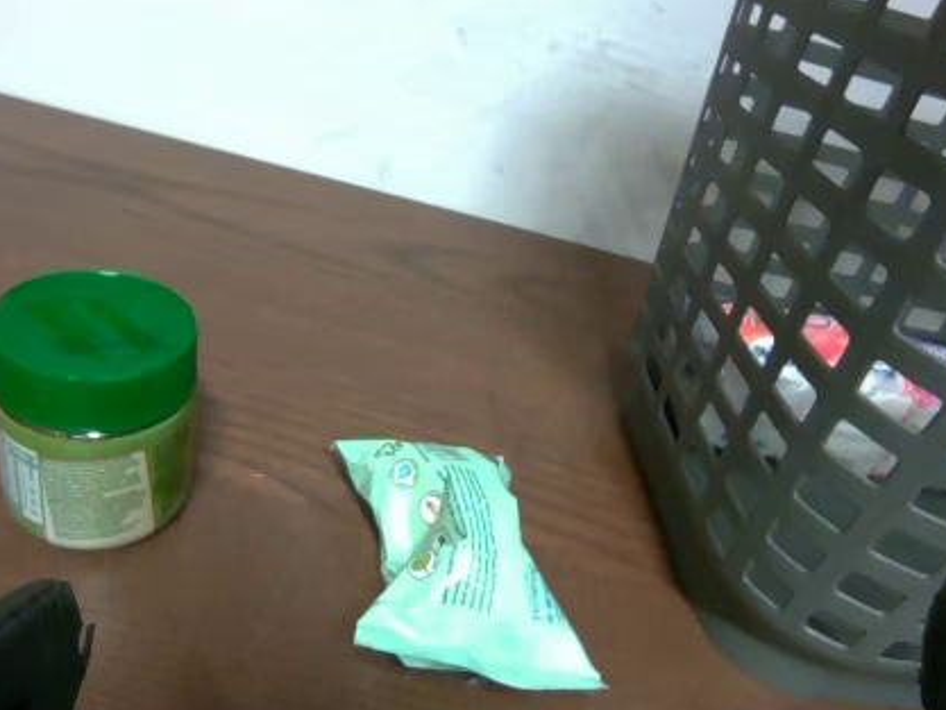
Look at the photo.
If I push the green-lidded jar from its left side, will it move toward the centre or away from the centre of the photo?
toward the centre
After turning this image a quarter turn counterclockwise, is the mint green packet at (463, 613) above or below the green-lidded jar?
above
